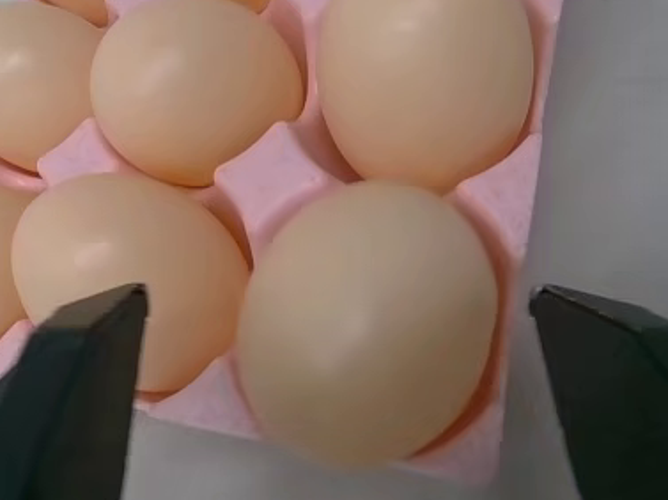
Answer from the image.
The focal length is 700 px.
the pink egg carton at 277,176 or the corner egg at 371,321 nearer to camera
Answer: the corner egg
the spot at 231,140 or the spot at 562,410 nearer to camera
Answer: the spot at 562,410
the spot at 172,185 or the spot at 518,215 nearer to camera
Answer: the spot at 518,215
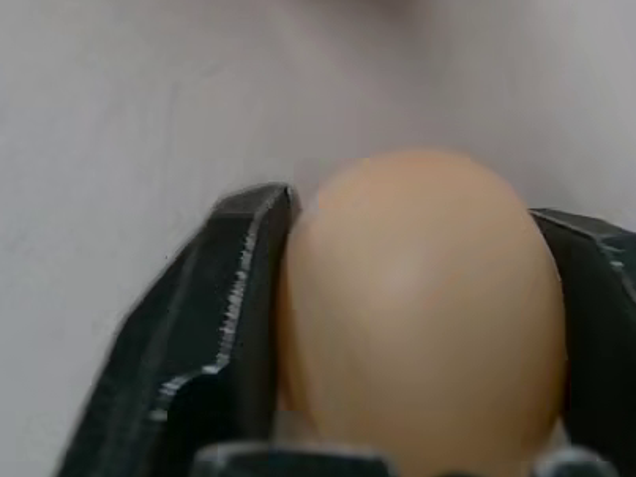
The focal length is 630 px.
the spot at 540,65 or the spot at 360,324 nearer to camera
Answer: the spot at 360,324
the smooth tan-orange loose egg at 419,292 or the spot at 554,180 nearer to camera
Answer: the smooth tan-orange loose egg at 419,292
the spot at 594,119 or the spot at 559,266 nearer to camera
Answer: the spot at 559,266
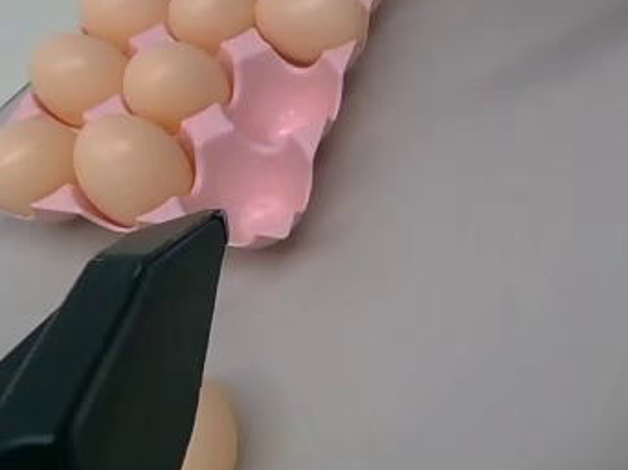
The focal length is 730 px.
the spot at 67,410 or the spot at 434,131 nearer to camera
Answer: the spot at 67,410
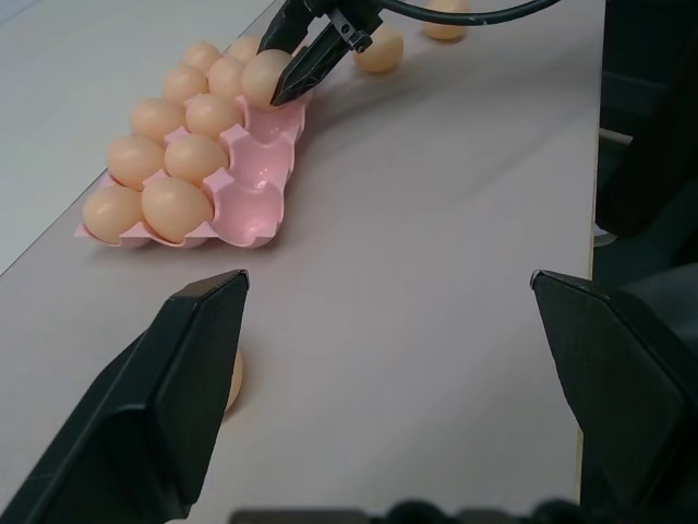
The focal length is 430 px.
the held egg at 266,76 or the spot at 647,368 nearer to camera
Answer: the spot at 647,368
